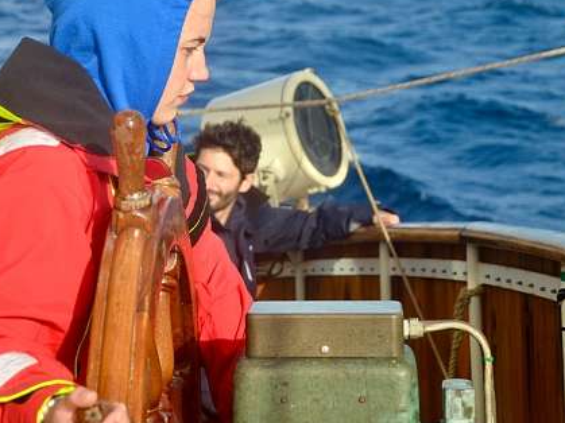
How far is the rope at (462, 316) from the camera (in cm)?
402.0
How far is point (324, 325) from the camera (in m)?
1.83
